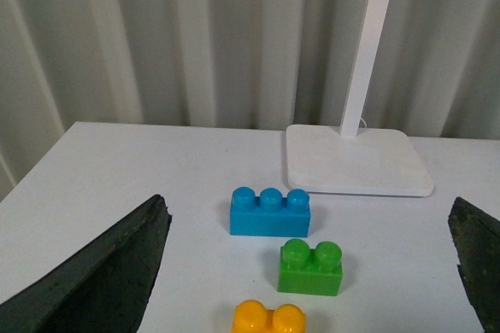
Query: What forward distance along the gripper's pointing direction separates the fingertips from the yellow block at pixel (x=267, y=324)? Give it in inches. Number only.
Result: 3.6
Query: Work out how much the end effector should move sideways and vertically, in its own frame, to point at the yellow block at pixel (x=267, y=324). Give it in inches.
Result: left 0.6 / down 8.1
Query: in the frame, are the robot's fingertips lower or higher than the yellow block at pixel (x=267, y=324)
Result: higher
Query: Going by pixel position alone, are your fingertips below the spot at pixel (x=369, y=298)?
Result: no
